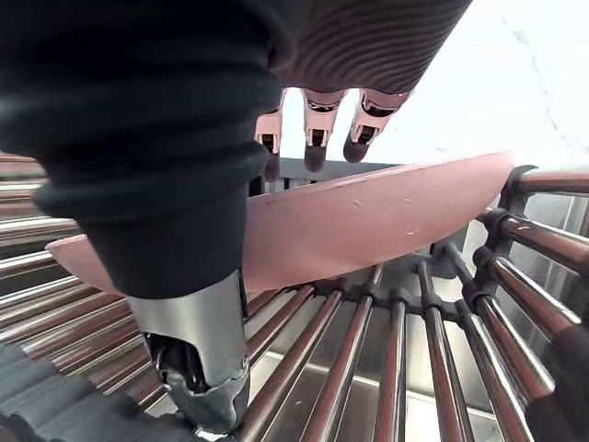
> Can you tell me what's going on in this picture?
A robot hand with dark, ribbed parts is reaching around a pink, curved dish-like object that rests on a rack of shiny metal bars.
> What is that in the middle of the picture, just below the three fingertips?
It's a smooth pink object that looks like a dish or shallow bowl seen from the side.
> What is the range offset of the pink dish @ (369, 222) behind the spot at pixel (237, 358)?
The pink dish @ (369, 222) is farther by 2.2 centimeters.
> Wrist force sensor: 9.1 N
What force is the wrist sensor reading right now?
9.1 N
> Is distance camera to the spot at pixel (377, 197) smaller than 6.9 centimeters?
no
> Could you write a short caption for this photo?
A robot hand closes in on a pink dish above a metal rack.
